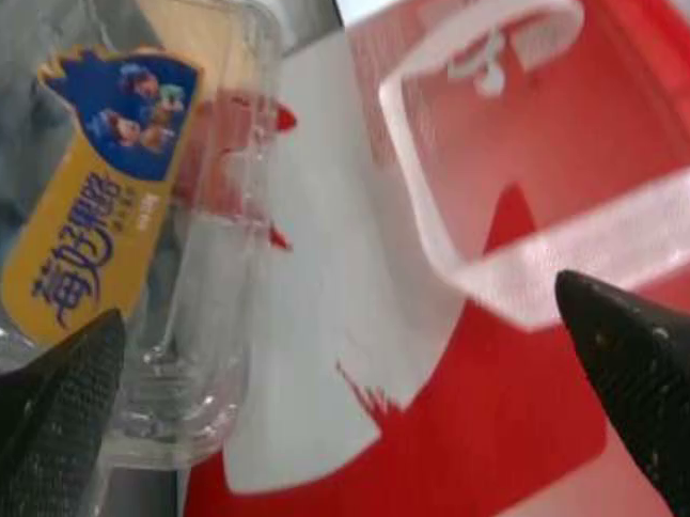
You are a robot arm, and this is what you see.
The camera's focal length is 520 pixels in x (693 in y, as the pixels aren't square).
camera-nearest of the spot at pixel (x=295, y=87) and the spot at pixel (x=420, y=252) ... spot at pixel (x=420, y=252)
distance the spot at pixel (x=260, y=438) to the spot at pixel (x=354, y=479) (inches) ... 2
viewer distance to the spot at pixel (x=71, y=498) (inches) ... 3
